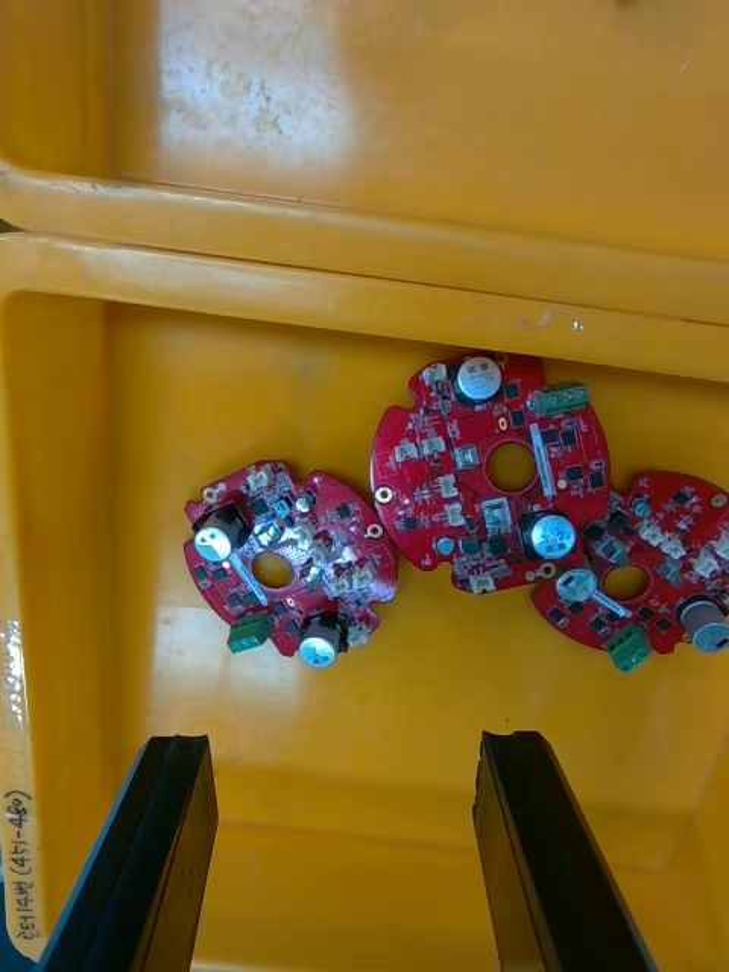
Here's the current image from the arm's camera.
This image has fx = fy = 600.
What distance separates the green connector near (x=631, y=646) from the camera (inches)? approximately 10.2 inches
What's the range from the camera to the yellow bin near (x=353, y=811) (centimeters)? approximately 31.5 centimeters
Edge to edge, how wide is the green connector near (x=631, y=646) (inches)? approximately 0.7 inches
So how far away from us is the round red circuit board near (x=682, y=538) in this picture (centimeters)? approximately 23.9 centimeters
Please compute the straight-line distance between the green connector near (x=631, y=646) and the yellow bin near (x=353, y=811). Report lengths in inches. approximately 6.7 inches
